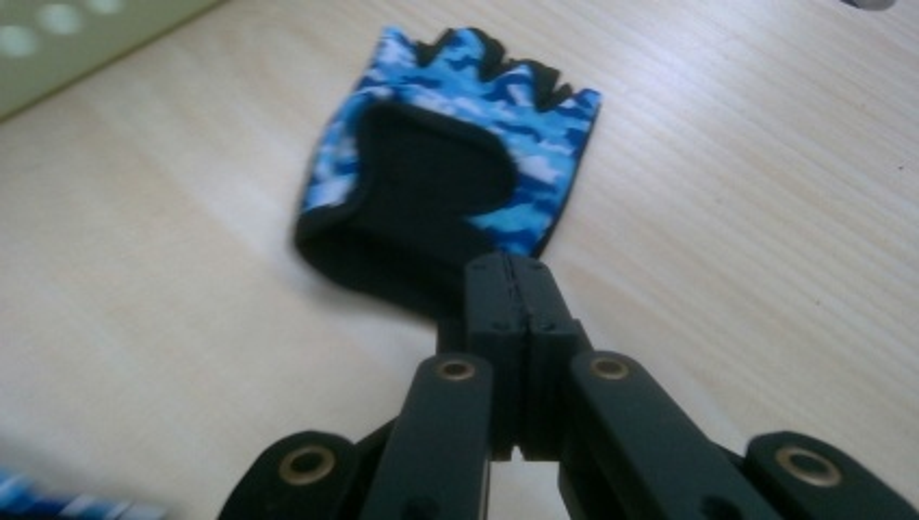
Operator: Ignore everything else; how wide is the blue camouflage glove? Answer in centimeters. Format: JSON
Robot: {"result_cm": 8.9}
